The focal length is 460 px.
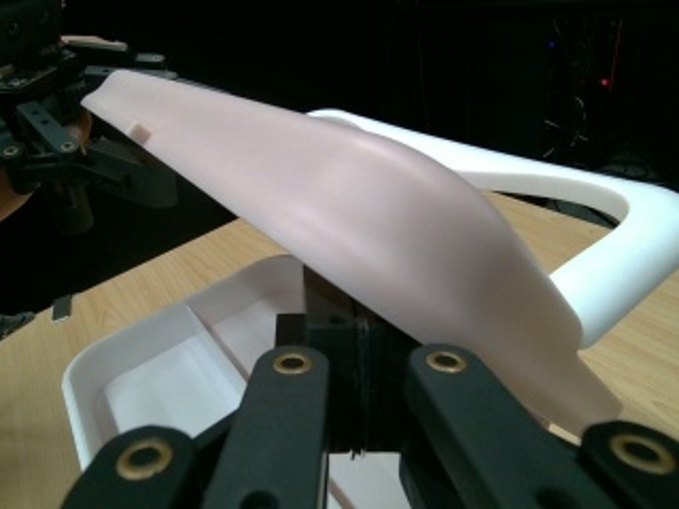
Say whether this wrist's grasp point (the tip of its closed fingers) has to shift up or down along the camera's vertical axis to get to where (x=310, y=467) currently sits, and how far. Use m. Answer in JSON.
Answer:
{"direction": "down", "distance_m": 0.017}

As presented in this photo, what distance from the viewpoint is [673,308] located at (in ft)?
1.30

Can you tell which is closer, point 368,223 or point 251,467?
point 251,467

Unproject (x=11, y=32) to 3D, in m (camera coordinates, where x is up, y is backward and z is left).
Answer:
(0.108, -0.212, 0.160)

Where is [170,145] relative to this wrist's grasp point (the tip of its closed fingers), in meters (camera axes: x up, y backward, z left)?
(0.039, -0.021, 0.051)

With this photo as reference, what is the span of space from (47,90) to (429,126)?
1520mm

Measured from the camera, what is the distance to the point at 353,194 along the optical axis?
8.3 cm

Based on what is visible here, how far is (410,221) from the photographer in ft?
0.26

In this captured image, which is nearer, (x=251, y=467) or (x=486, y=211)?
(x=251, y=467)

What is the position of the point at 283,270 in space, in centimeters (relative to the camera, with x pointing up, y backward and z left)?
(-1.1, -30.9, 3.8)

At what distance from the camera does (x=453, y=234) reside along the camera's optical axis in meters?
0.08

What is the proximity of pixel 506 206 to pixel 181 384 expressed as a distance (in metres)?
0.45

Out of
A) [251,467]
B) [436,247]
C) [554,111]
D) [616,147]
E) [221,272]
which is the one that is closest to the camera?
[251,467]

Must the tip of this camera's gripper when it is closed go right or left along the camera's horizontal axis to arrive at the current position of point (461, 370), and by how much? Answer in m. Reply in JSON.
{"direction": "right", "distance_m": 0.017}

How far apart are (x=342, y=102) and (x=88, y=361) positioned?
1174mm

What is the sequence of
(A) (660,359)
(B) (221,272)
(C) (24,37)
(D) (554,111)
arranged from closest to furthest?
(C) (24,37)
(A) (660,359)
(B) (221,272)
(D) (554,111)

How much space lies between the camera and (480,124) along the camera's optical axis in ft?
5.68

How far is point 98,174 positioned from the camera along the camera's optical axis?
0.654ft

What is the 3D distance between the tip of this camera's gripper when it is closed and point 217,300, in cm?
19.6

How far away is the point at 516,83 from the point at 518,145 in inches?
8.41

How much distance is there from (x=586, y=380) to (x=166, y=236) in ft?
3.83

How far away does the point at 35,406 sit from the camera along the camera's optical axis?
40.3 cm

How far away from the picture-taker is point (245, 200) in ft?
0.31

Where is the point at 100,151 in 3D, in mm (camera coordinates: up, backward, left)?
(46, -197, 106)

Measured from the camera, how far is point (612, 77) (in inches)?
72.53

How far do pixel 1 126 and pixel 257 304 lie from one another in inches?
6.75

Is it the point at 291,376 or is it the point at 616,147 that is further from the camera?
the point at 616,147
